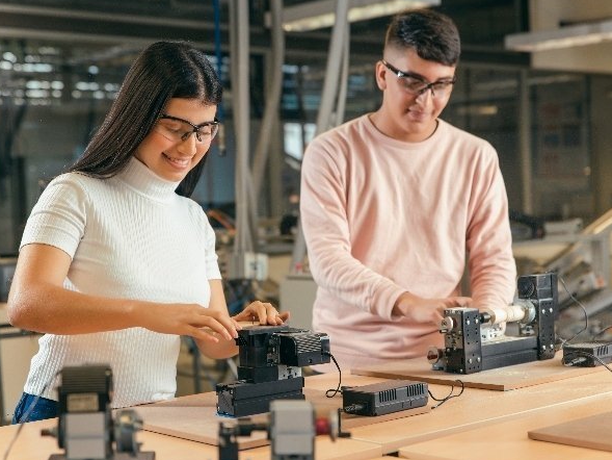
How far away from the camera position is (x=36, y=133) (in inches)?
248

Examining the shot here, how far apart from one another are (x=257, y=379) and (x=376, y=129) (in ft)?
3.65

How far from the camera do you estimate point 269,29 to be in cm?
686

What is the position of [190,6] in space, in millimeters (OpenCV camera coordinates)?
(-762, -1472, 6683)

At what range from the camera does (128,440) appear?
50.4 inches

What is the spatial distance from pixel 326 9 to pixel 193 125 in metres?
3.25

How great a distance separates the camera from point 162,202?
86.4 inches

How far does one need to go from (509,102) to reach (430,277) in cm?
574

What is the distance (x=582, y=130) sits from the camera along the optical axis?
8598mm

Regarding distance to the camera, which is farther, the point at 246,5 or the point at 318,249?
the point at 246,5

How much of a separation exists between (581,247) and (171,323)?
436 cm

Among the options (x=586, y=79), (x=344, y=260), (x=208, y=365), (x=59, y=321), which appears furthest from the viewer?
(x=586, y=79)

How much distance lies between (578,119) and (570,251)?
125 inches

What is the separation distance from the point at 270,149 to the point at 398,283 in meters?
4.51

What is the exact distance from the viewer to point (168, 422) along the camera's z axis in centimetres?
191

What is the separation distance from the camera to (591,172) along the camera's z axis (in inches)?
339

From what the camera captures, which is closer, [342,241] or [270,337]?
[270,337]

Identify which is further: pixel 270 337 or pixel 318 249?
pixel 318 249

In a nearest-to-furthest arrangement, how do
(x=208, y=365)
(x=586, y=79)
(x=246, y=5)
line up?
(x=246, y=5)
(x=208, y=365)
(x=586, y=79)

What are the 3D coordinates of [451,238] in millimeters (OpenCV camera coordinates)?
(403, 24, 2802)

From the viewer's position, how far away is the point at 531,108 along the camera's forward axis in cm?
834

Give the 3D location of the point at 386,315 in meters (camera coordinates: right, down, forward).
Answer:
(0.20, 0.22, 2.57)

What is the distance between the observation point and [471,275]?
2.89 m
